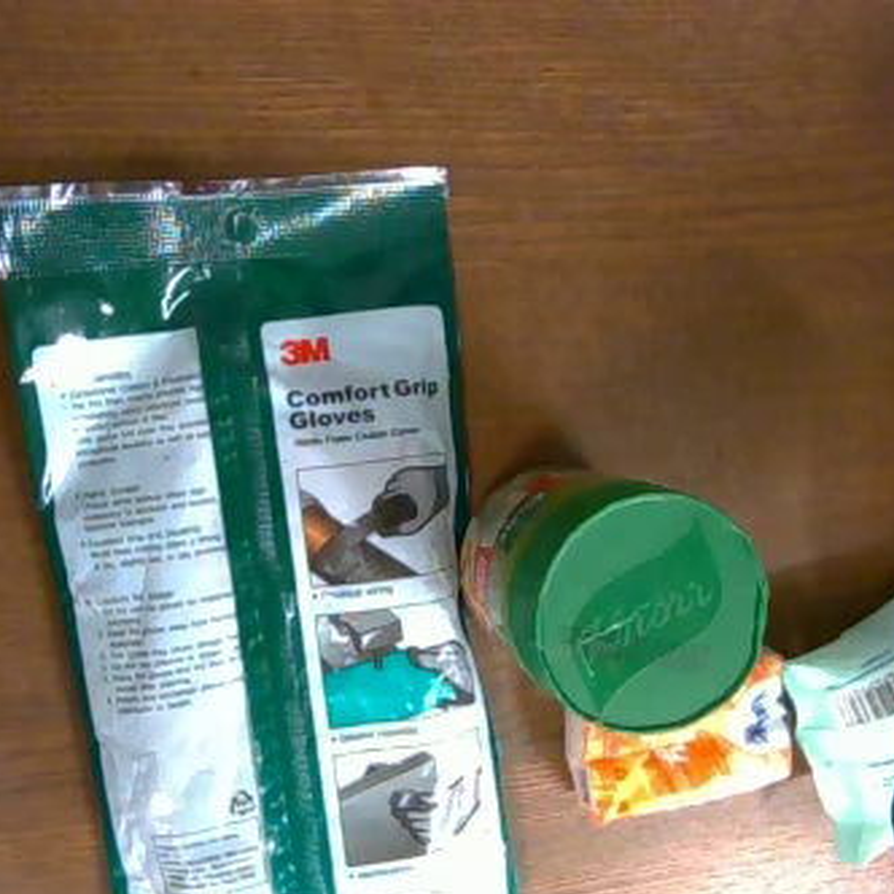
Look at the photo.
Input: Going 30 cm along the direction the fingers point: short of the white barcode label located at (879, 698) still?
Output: no
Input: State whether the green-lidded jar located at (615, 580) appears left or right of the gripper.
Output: The answer is right.
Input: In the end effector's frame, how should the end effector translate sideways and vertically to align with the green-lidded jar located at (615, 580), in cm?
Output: The gripper should go 5.3 cm right and 4.9 cm down.
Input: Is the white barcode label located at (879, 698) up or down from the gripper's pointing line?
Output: It's down.
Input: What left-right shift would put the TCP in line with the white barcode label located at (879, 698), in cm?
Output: Something like 16.6 cm right.
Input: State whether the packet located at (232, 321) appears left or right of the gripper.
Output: The answer is left.
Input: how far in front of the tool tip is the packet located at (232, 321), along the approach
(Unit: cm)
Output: The packet located at (232, 321): 19.6 cm.
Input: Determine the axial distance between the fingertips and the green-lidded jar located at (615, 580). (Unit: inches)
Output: 4.8 in or so.
